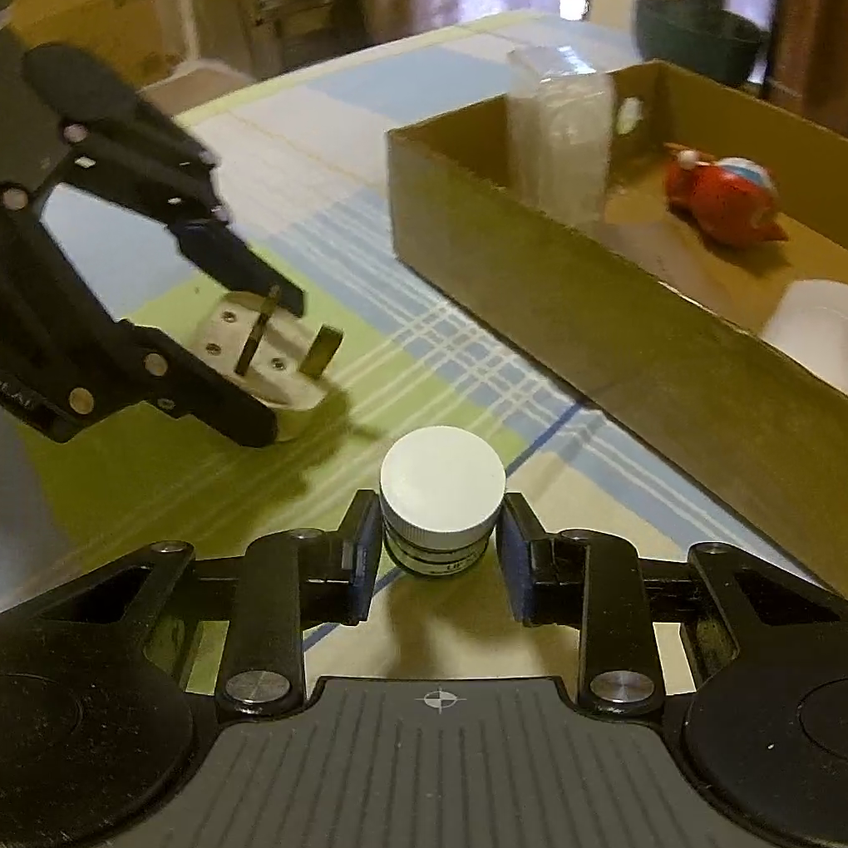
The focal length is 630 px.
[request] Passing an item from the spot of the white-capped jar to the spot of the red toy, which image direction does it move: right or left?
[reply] right
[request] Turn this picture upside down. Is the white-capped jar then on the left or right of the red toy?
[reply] right
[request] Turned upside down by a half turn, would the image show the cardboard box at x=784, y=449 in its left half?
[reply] yes
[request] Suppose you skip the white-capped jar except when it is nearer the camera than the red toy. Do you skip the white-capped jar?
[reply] no
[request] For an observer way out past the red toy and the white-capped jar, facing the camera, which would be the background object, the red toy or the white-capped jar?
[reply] the white-capped jar
